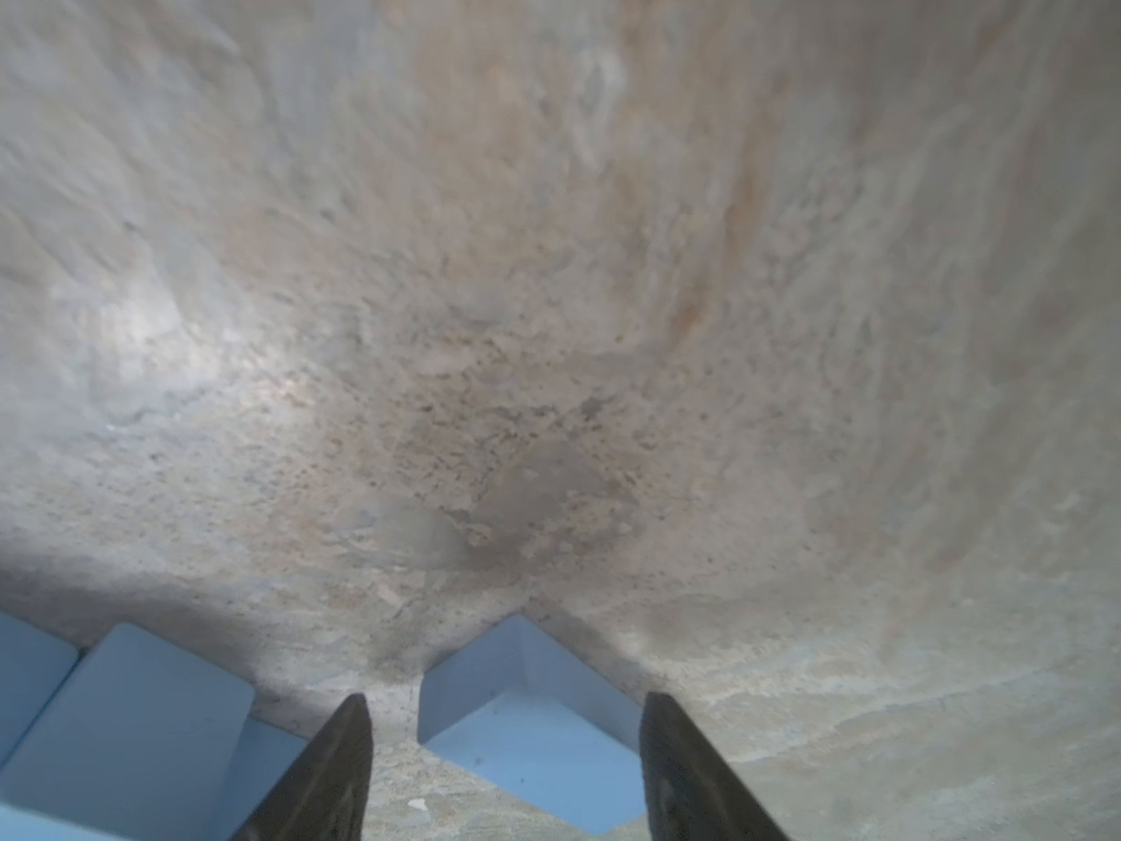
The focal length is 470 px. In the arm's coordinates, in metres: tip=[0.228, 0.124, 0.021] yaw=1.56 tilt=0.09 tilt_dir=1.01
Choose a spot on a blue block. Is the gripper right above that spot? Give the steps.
Blue block: pixel (523, 716)
Spot straight below the gripper: (508, 715)
Error right in the image ≈ 0.003 m
Error up in the image ≈ 0.000 m
Image right, in the arm's axes = (cos(yaw), sin(yaw)) = (cos(1.56), sin(1.56)) = (0.011, 1.000)
Image up, in the arm's axes = (-sin(yaw), cos(yaw)) = (-1.000, 0.011)
Move = error right × image right + error up × image up = 0.003 × (0.011, 1.000) + 0.000 × (-1.000, 0.011) = (0.000, 0.003) m
New position = tip + move = (0.228, 0.124) + (0.000, 0.003) = (0.228, 0.127) m
Distance to move = √(0.000² + 0.003²) = 0.003 m
Lined up (within 0.02 m)? 0.003 < 0.02, so yes
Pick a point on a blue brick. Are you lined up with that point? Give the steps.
Blue brick: pixel (117, 766)
Spot straight below the gripper: (508, 715)
Error right in the image ≈ -0.068 m
Error up in the image ≈ 0.007 m (as if seen from straight overhead; perspective puts the point's pixel below the landing spot)
Image right, in the arm's axes = (cos(yaw), sin(yaw)) = (cos(1.56), sin(1.56)) = (0.011, 1.000)
Image up, in the arm's axes = (-sin(yaw), cos(yaw)) = (-1.000, 0.011)
Move = error right × image right + error up × image up = -0.068 × (0.011, 1.000) + 0.007 × (-1.000, 0.011) = (-0.008, -0.068) m
New position = tip + move = (0.228, 0.124) + (-0.008, -0.068) = (0.220, 0.056) m
Distance to move = √((-0.008)² + (-0.068)²) = 0.068 m
Lined up (within 0.02 m)? 0.068 ≥ 0.02, so no
